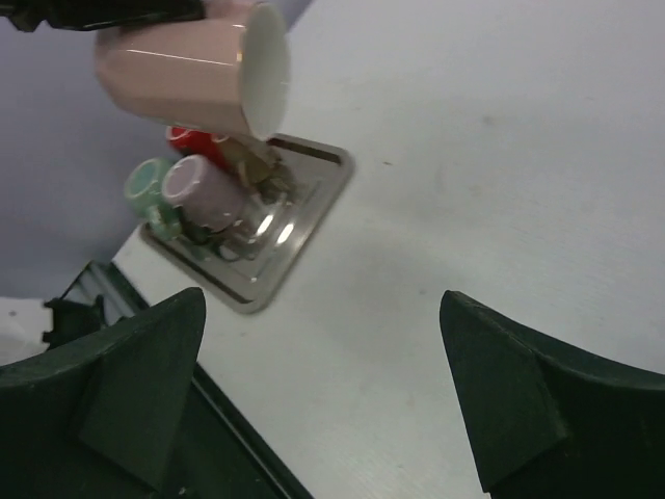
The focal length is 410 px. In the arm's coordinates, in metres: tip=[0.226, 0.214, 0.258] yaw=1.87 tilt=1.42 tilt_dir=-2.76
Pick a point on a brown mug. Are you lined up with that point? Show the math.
Brown mug: at (213, 75)
Spot straight below the gripper: (471, 406)
Error right in the picture: about -0.061 m
Error up in the picture: about 0.142 m
Picture right, in the arm's axes = (cos(yaw), sin(yaw)) = (cos(1.87), sin(1.87)) = (-0.295, 0.956)
Picture up, in the arm's axes = (-sin(yaw), cos(yaw)) = (-0.956, -0.295)
Move = error right * picture right + error up * picture up = -0.061 * (-0.295, 0.956) + 0.142 * (-0.956, -0.295) = (-0.118, -0.100) m
Goal = tip + move = (0.226, 0.214) + (-0.118, -0.100) = (0.108, 0.114) m
Distance to move = sqrt((-0.118)^2 + (-0.100)^2) = 0.155 m
Lined up (within 0.02 m)? 0.155 >= 0.02, so no
